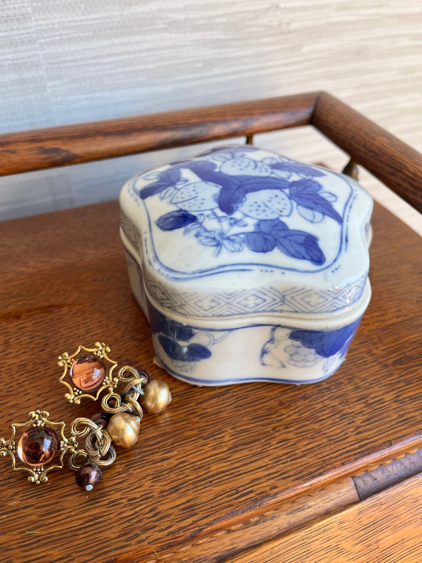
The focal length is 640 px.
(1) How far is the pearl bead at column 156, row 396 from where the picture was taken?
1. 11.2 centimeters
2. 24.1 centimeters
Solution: 2. 24.1 centimeters
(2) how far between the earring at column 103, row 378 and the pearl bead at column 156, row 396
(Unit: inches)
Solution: 0.8 inches
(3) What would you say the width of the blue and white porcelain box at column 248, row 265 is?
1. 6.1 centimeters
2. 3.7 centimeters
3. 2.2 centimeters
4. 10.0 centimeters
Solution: 4. 10.0 centimeters
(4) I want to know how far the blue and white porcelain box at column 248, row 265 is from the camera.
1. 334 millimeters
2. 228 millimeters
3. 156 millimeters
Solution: 2. 228 millimeters
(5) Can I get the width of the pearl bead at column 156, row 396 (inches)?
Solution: 0.4 inches
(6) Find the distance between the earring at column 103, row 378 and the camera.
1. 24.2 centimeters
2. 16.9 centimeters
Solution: 1. 24.2 centimeters
